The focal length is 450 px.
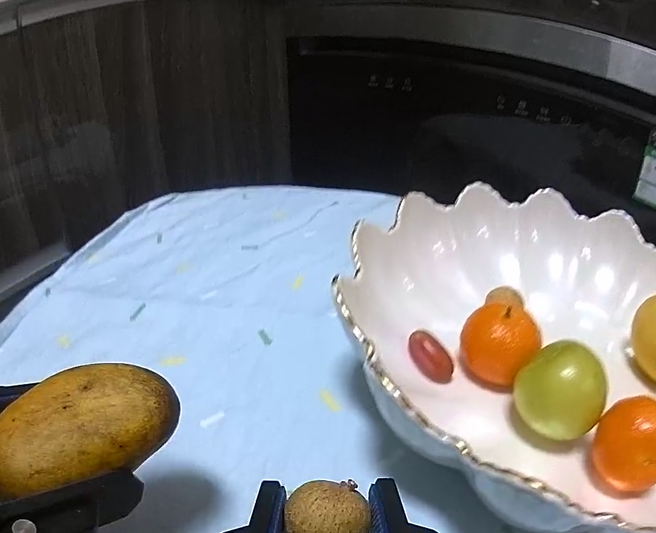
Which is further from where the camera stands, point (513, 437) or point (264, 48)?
point (264, 48)

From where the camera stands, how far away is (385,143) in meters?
0.634

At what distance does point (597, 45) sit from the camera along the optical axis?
0.377m

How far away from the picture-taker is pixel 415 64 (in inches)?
21.47

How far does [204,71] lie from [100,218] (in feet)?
0.879

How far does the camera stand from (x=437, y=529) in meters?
0.162

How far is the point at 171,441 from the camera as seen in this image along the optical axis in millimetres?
204

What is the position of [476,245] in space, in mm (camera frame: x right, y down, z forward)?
(105, -18, 308)

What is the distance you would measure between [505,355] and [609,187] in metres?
0.351

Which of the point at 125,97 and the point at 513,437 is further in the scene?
the point at 125,97

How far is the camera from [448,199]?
0.604 meters

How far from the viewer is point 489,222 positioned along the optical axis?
0.315m

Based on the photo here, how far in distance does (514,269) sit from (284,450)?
210mm

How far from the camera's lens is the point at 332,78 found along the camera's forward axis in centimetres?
64.3

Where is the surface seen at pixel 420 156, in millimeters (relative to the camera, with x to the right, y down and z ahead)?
(126, -158, 605)

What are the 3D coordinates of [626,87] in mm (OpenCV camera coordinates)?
(312, -216, 378)

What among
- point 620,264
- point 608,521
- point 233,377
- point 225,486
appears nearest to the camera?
point 608,521

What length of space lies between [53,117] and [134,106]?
11.9 cm

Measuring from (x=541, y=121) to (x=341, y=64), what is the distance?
0.980ft

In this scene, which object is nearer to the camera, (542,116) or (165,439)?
(165,439)

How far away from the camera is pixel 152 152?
24.09 inches

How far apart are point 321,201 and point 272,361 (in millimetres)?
239

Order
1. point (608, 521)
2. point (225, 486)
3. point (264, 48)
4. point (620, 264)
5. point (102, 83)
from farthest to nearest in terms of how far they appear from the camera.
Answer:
point (264, 48)
point (102, 83)
point (620, 264)
point (225, 486)
point (608, 521)
